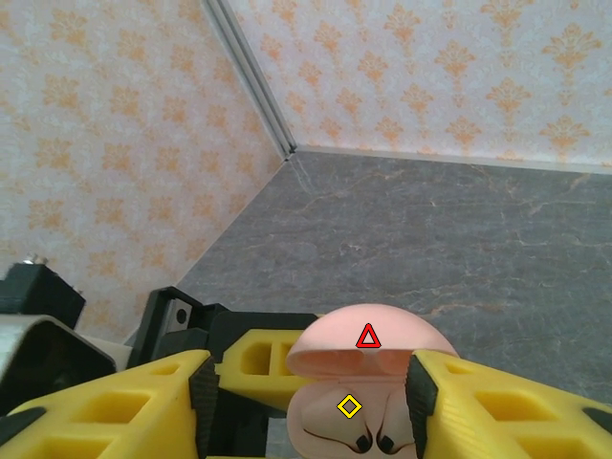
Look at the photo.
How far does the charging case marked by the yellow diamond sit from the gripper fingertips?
0.8 inches.

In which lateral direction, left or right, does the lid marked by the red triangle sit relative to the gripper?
Right.

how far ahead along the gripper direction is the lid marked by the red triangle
0.3 inches.

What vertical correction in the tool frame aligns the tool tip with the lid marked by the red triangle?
0.1 inches up.

